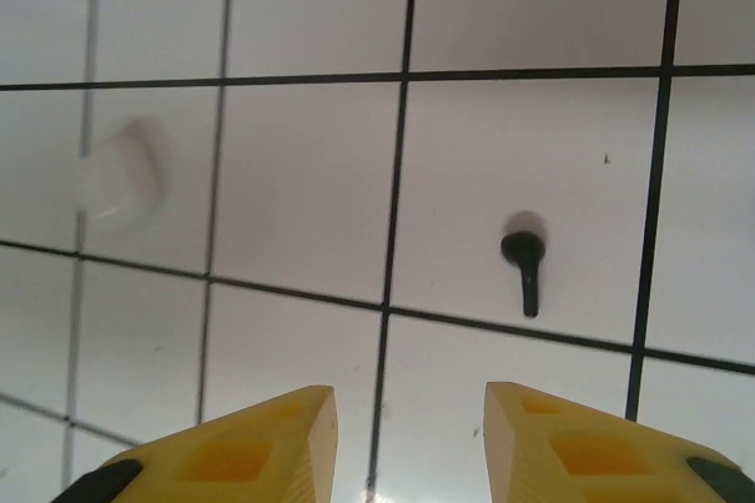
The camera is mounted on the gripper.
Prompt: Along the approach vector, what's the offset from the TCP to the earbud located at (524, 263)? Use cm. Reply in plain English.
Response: The forward distance from the fingertips along the gripper's pointing direction to the earbud located at (524, 263) is 9.2 centimeters.

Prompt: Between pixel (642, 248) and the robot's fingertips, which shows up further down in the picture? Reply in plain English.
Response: The robot's fingertips are further down in the picture.

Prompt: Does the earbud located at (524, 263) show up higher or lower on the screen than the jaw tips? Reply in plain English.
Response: The earbud located at (524, 263) is higher in the 2D image.

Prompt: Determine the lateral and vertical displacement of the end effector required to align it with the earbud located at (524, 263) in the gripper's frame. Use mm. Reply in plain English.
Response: The in-plane displacement from the gripper axis to the earbud located at (524, 263) amounts to 45 millimeters to the right and 22 millimeters down.

